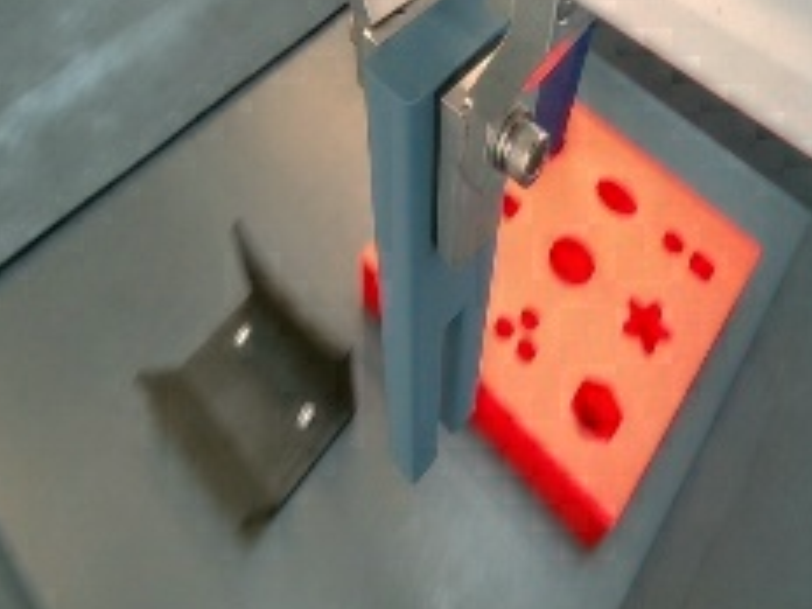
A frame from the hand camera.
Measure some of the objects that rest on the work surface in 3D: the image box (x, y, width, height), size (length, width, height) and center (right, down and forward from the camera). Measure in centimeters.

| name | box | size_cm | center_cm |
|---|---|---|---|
| black metal bracket | [140, 224, 214, 308] | [12.4, 10.5, 5.0] | [-11.6, 4.8, 40.2] |
| red board with holes | [472, 105, 288, 437] | [23.5, 17.1, 5.0] | [14.6, 0.2, 43.9] |

